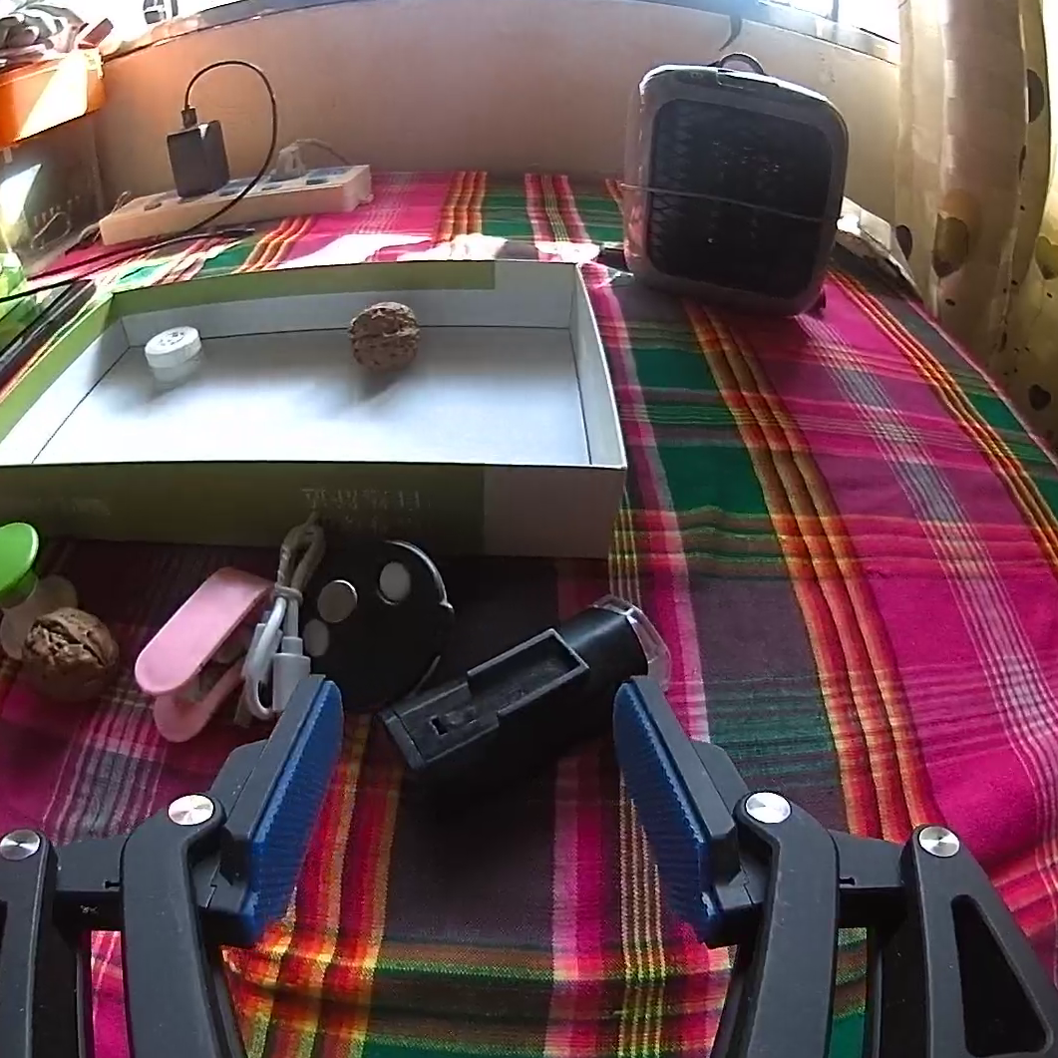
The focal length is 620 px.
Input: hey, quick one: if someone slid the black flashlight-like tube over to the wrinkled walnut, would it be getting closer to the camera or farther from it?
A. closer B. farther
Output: B.
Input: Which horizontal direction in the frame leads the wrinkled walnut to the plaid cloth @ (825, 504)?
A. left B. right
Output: B.
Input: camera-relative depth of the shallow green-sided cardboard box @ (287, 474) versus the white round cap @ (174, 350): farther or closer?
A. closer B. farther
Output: A.
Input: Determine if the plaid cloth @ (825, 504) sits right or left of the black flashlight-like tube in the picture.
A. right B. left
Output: A.
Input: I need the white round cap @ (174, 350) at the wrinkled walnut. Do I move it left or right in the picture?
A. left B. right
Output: B.
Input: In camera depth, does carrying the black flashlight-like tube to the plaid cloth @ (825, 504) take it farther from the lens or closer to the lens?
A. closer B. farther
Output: B.
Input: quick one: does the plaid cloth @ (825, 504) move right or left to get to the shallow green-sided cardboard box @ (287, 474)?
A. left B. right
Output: A.
